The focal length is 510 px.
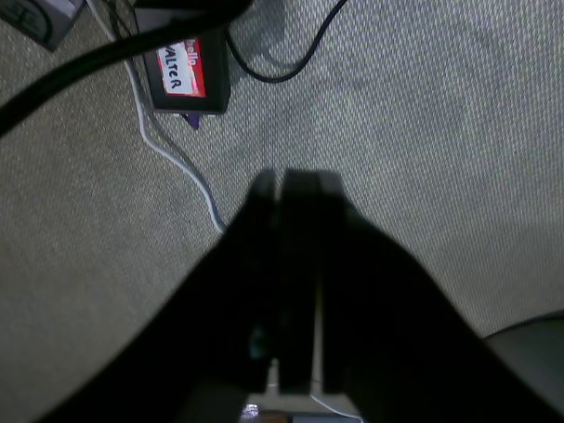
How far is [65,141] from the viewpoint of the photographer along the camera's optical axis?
84.3 cm

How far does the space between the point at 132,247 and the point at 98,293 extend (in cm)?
17.1

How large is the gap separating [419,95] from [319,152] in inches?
7.07

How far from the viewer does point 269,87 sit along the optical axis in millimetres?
773

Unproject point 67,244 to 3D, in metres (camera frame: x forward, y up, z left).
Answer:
(0.997, -0.066, 0.410)

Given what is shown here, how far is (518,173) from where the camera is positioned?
86.1 cm

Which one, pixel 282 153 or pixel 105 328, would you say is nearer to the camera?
pixel 282 153

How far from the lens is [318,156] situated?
2.792 feet

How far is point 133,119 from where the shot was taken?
81.5cm

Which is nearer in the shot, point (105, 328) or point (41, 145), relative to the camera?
point (41, 145)

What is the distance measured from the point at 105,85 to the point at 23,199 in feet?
0.958

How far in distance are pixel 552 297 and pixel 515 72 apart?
575mm

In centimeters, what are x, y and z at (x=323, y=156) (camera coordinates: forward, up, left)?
(85.1, 8.9, -7.1)

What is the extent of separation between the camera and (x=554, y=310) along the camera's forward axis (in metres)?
1.114

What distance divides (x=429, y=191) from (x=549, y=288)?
41.4cm

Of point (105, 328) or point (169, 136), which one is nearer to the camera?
point (169, 136)

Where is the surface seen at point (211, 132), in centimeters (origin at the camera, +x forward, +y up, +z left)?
(82.7, 12.3, 11.0)

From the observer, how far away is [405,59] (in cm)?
73.8

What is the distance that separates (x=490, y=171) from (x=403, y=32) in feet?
0.979

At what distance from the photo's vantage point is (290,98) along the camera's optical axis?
0.784 m

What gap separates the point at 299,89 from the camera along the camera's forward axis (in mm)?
774
